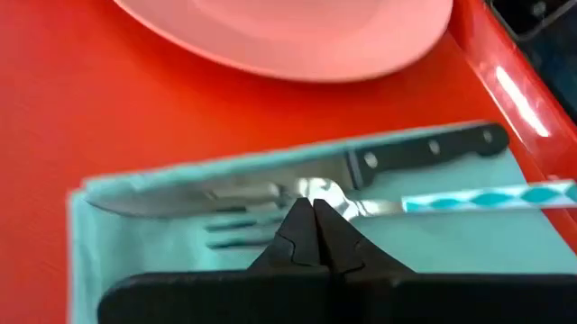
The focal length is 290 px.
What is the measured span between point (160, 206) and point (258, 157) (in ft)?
0.15

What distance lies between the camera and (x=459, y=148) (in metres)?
0.16

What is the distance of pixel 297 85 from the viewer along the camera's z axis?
0.17m

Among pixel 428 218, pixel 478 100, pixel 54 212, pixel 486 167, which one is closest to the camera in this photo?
pixel 54 212

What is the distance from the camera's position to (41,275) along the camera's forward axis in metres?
0.11

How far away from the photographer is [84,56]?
149mm

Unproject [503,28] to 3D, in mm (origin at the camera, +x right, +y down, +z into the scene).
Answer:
(167, -107, 226)

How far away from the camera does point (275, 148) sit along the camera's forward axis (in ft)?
0.50

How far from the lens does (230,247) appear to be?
12.1 centimetres

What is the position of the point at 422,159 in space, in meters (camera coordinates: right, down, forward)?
(0.069, -0.003, 0.151)

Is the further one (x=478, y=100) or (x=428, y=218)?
(x=478, y=100)

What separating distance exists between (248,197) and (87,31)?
0.13 m

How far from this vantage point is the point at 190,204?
0.397ft

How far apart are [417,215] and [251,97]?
108 millimetres

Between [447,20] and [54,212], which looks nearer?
[54,212]

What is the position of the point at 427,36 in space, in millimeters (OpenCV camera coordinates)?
(88, -82, 185)

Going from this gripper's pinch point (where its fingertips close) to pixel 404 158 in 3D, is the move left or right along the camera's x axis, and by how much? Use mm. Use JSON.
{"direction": "right", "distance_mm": 48}

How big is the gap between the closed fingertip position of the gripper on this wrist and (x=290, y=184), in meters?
0.03

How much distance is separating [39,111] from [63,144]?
21 mm

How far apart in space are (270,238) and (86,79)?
121 mm

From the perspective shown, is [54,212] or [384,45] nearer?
[54,212]

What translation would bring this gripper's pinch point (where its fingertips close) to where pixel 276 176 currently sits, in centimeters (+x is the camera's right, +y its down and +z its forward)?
(-1.7, -1.3, 2.4)

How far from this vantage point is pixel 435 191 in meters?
0.16

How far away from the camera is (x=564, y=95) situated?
0.719 ft

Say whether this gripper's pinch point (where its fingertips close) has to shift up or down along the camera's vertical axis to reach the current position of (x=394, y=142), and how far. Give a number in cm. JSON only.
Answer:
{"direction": "up", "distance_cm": 3.0}

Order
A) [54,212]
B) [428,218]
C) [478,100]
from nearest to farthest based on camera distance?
[54,212]
[428,218]
[478,100]

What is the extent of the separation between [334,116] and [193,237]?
10.1 cm
